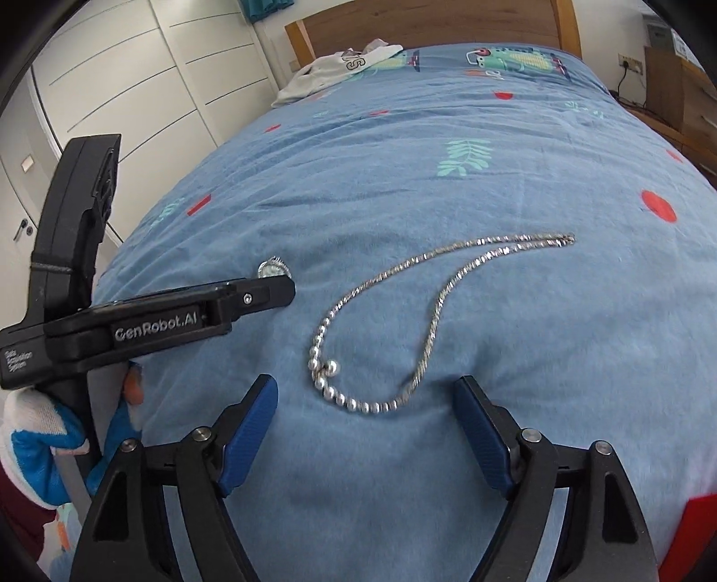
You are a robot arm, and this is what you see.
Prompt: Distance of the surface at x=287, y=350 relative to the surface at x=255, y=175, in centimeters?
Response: Around 29.7 centimeters.

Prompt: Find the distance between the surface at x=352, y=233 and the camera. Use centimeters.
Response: Around 18.2 centimeters.

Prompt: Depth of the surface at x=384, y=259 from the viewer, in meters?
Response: Around 0.160 meters.

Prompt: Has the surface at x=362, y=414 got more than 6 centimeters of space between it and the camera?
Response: Yep.

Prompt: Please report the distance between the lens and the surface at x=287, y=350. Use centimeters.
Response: Around 13.9 centimeters.

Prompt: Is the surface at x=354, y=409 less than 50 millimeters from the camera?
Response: Nope.

